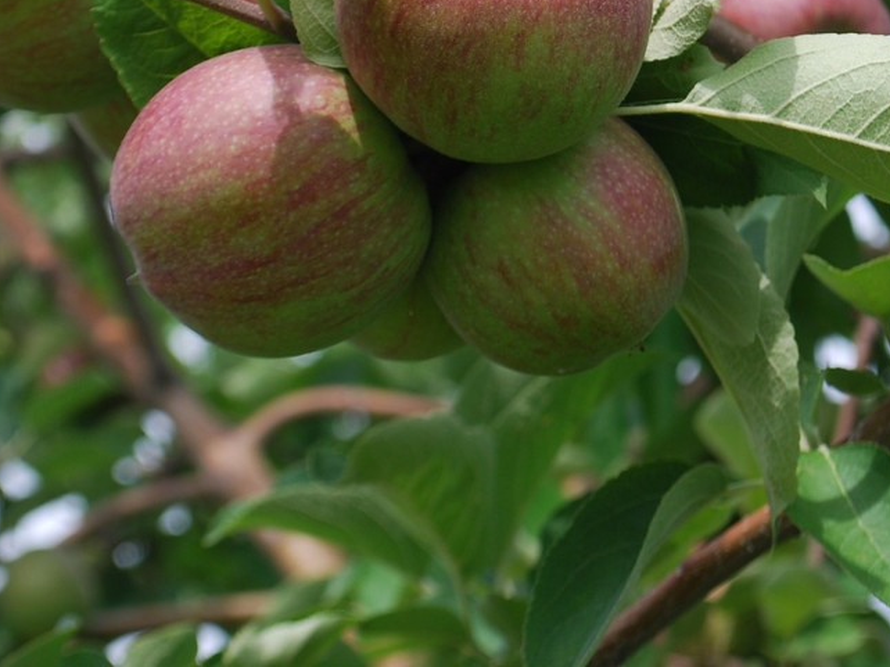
Width of the apple at pixel (269, 203) please. No need to be exact.
=> 3 inches.
Work out how far the apple cluster is from the camera's viewpoint. No need to be exact.
=> 19 inches.
What is the depth value of the apple at pixel (269, 203)? No need to be exact.
=> 19 inches.
